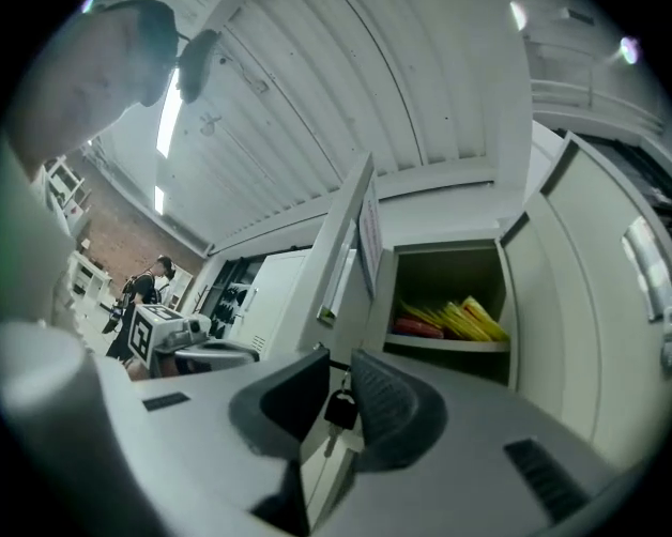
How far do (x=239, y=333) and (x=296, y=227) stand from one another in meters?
1.460

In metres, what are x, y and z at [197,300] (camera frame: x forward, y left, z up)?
(1.951, 2.049, -0.465)

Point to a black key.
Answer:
(340, 409)

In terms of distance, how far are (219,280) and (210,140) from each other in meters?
3.097

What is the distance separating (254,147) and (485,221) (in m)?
2.002

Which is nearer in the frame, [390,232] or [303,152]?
[390,232]

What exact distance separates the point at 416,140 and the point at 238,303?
9.730ft

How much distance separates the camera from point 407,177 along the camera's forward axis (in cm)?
110.7

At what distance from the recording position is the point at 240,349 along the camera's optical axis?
7.19 inches

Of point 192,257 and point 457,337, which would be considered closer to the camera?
point 457,337

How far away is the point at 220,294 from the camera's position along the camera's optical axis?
9.222ft

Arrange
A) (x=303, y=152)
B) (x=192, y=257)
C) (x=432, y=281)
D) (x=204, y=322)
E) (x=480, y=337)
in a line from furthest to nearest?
(x=192, y=257), (x=204, y=322), (x=303, y=152), (x=432, y=281), (x=480, y=337)

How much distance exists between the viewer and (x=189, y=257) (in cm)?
359.9

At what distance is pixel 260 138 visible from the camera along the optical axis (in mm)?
1199

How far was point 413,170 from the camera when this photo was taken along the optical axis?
3.604 feet

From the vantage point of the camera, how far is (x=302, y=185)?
5.277 ft

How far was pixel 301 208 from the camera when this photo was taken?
1.832m

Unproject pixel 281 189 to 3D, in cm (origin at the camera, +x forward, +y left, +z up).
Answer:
(173.5, 63.5, 92.0)
